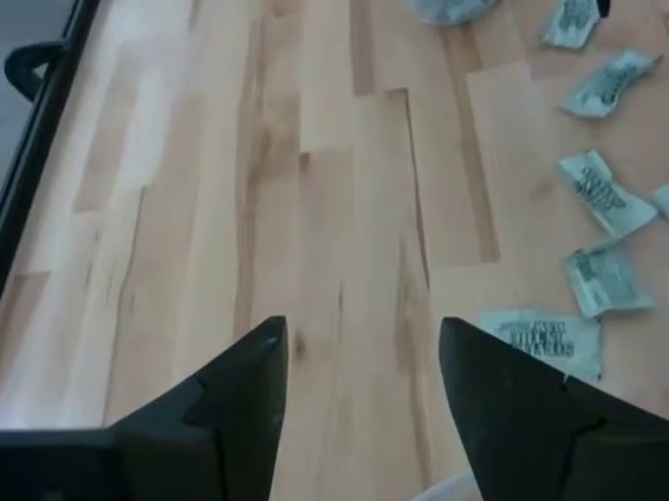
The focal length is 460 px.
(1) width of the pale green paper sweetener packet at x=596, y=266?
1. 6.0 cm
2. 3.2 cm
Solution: 2
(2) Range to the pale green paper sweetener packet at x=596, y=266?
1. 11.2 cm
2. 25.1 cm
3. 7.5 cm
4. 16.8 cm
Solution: 2
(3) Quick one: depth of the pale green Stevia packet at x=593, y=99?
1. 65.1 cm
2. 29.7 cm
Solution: 2
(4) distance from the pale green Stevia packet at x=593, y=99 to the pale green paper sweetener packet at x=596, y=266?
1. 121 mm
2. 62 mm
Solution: 1
